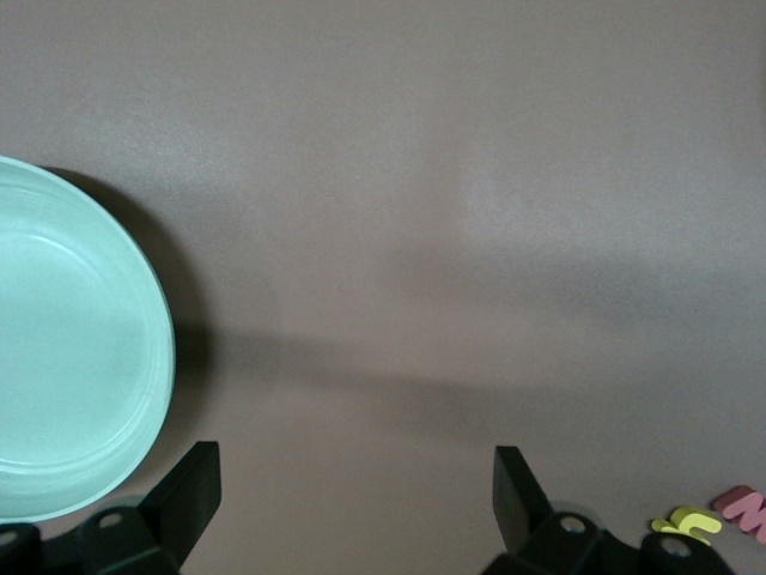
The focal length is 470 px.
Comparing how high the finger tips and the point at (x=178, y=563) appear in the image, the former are higher.
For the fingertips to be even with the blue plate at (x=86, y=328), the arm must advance 10 centimetres.
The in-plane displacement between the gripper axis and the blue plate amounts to 16 centimetres to the left and 3 centimetres up.
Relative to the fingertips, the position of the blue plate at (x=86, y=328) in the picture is higher.
